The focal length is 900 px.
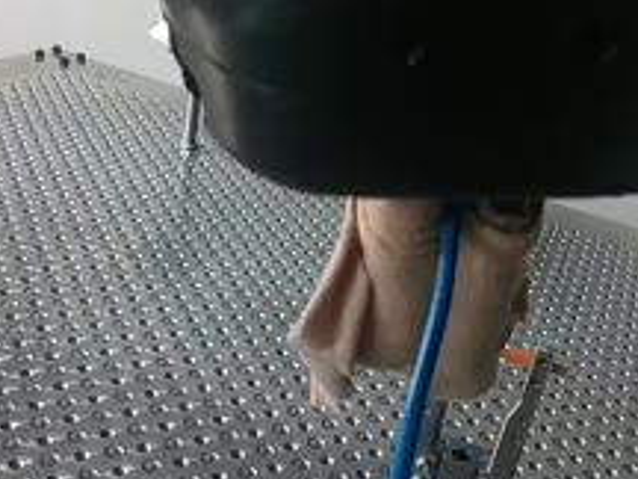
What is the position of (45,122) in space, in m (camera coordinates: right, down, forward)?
(-0.238, -0.101, 0.810)

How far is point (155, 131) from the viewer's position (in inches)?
33.14

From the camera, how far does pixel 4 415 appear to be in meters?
0.44

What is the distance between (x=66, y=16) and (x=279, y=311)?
3.554 ft

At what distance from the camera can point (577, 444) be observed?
0.50 metres

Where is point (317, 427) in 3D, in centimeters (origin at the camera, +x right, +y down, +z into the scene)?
(-0.1, 9.9, 47.0)

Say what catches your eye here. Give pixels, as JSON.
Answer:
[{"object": "thin post", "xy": [193, 119]}, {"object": "blue cable", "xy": [412, 433]}]

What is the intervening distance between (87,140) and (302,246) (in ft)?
0.77

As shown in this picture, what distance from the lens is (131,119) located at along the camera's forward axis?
85.8cm

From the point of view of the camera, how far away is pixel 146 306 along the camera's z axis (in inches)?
21.82

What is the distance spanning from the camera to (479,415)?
1.670ft

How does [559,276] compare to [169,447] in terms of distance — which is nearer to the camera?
[169,447]

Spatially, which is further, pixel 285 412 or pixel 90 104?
pixel 90 104

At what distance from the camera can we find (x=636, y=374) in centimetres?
58.7

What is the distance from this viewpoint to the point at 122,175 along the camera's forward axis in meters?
0.73

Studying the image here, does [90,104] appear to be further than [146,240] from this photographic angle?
Yes

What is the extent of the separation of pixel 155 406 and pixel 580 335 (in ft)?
1.03

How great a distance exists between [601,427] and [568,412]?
2.1cm
